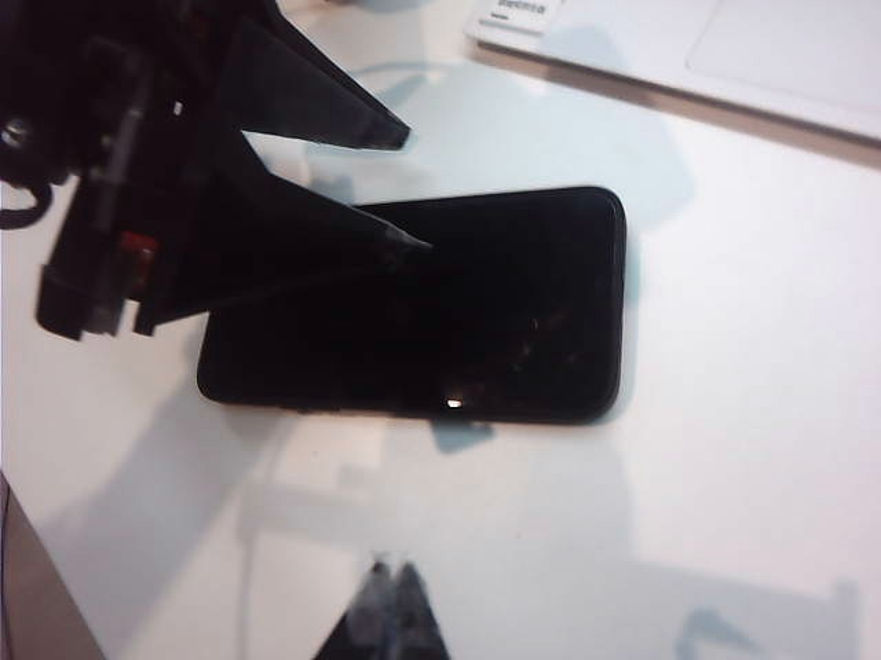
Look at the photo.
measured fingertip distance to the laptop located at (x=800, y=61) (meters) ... 0.197
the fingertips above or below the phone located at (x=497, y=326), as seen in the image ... below
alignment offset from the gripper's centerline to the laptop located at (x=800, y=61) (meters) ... right by 0.116, up by 0.050
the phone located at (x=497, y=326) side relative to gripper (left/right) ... right
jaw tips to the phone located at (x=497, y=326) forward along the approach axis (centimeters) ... 11.6
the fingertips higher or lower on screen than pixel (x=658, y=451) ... lower
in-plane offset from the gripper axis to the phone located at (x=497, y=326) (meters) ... right by 0.023, down by 0.027
